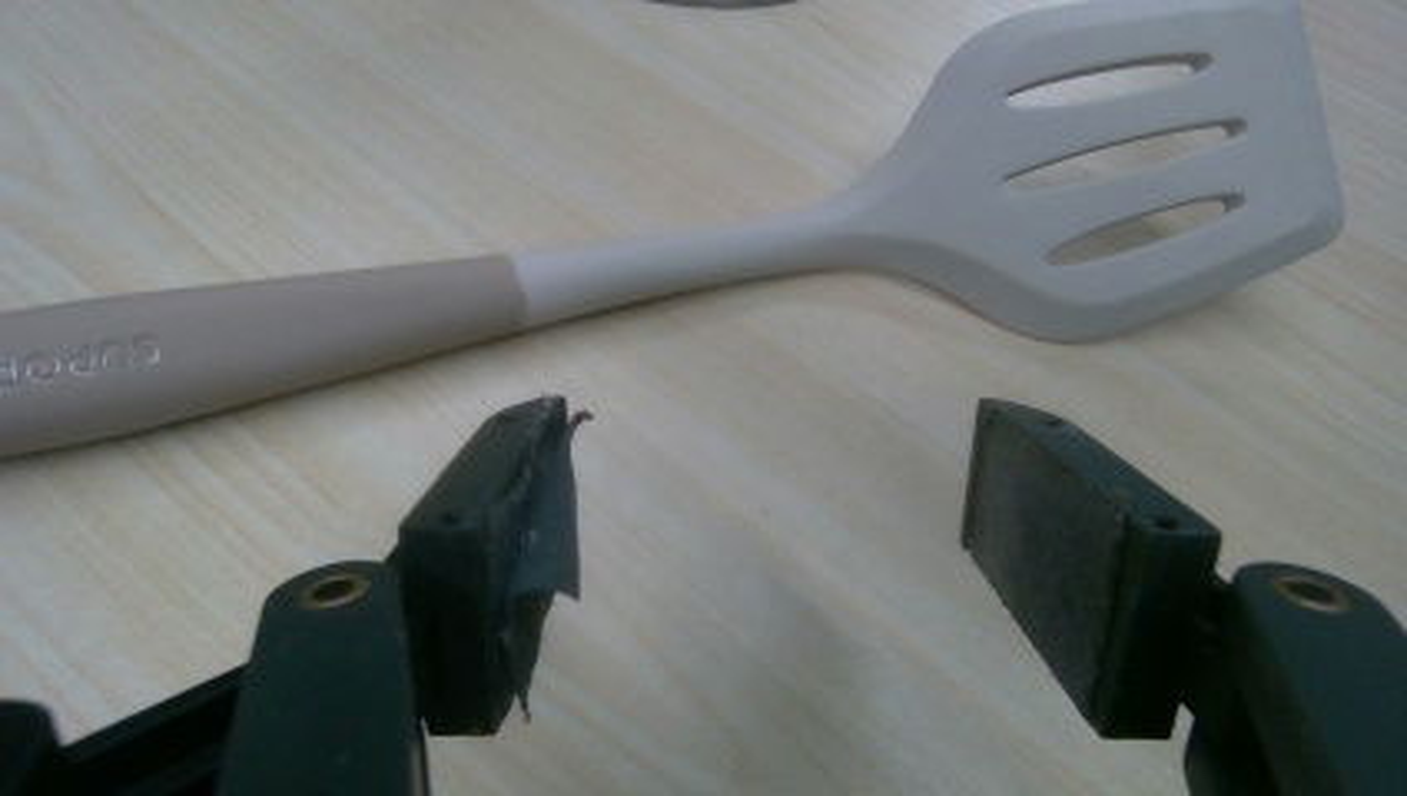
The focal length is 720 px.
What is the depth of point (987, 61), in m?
0.168
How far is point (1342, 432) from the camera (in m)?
0.178
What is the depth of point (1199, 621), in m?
0.066
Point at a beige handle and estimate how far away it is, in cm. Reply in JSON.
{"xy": [131, 363], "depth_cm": 12.7}
